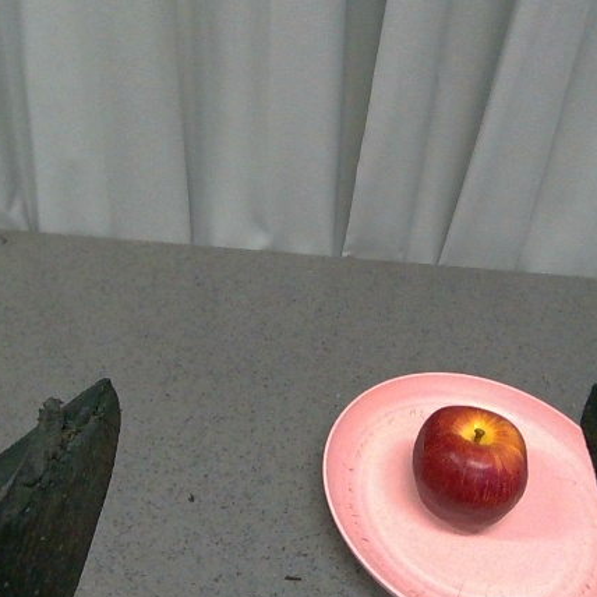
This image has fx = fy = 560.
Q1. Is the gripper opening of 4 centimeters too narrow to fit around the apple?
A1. yes

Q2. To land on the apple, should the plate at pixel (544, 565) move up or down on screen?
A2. up

